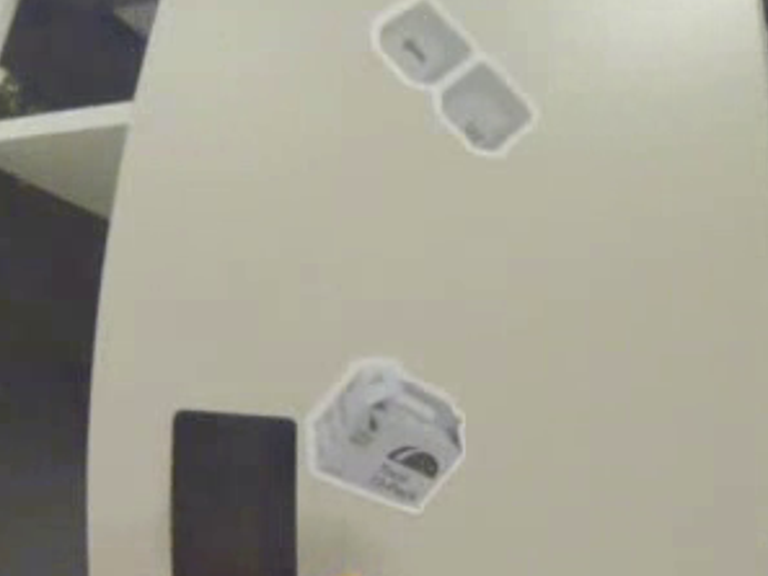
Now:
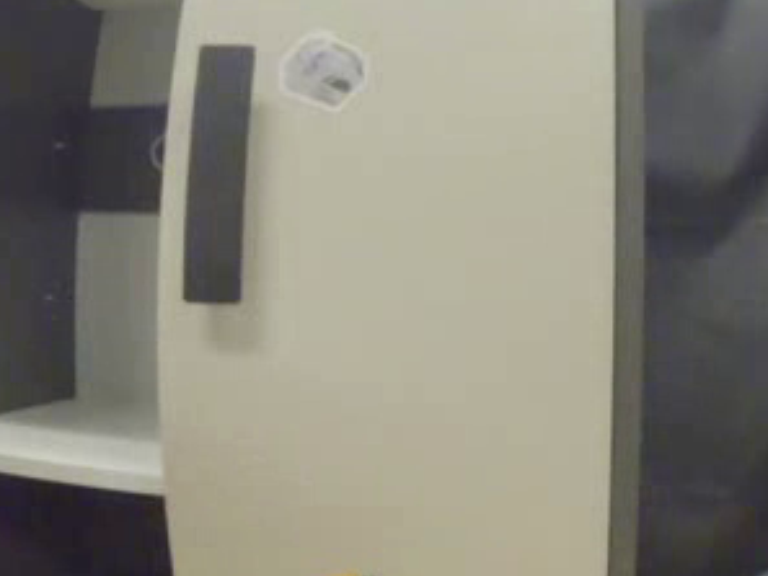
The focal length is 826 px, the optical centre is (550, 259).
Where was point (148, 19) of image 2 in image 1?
hidden
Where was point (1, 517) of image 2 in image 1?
out of view
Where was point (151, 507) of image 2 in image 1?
out of view
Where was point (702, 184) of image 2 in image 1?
out of view
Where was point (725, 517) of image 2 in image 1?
out of view
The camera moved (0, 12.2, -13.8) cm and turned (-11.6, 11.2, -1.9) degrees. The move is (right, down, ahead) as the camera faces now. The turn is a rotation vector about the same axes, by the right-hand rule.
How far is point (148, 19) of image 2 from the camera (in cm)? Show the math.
Match in image 1: hidden, so can't triangulate
Depth by eye: about 75.0 cm
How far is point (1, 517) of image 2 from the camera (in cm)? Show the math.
Match in image 1: out of view, so can't triangulate
Depth by eye: about 58.7 cm
